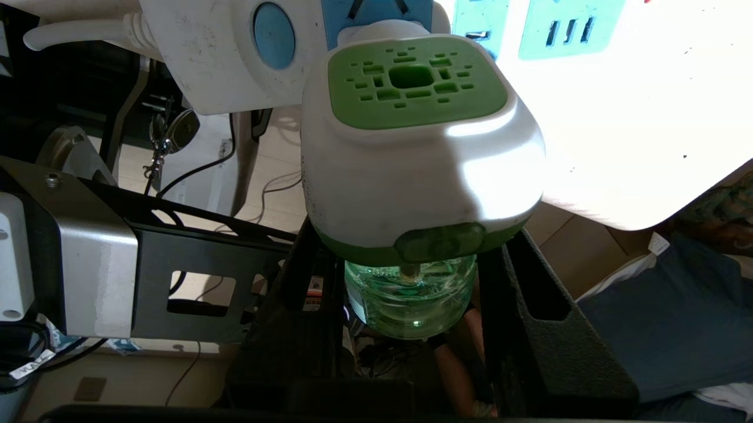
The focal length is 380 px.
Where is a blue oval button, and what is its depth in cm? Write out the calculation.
Position in the image: (273, 34)
Endpoints: (254, 40), (293, 31)
Size in pixels = √((293 - 254)² + (40 - 31)²) = 40 px
Real size ≈ 1.3 cm
Depth = focal length × real size / size in pixels = 380 × 1.3 / 40 = 12.3 cm
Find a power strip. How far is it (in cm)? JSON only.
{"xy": [235, 64], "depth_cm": 12.5}
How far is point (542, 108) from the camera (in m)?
0.194
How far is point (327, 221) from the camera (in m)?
0.073
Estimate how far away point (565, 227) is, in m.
1.410
